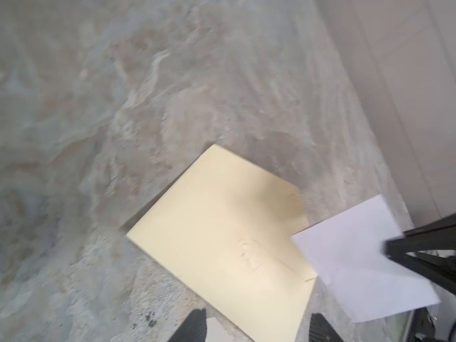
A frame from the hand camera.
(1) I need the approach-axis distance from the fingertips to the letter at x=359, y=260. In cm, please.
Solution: Around 9.7 cm to go.
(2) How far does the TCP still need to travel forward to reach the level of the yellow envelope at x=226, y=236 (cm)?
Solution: Close to 13.7 cm.
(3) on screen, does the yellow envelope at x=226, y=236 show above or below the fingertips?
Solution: In the photo, the yellow envelope at x=226, y=236 is above the fingertips.
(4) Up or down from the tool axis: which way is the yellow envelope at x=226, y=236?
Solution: Move the gripper down.
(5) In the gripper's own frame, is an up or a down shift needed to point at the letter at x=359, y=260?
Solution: Go down.
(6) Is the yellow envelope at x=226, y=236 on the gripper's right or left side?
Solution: Left, as far as I can tell.
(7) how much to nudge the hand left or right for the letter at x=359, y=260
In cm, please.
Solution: Approximately 9.8 cm right.
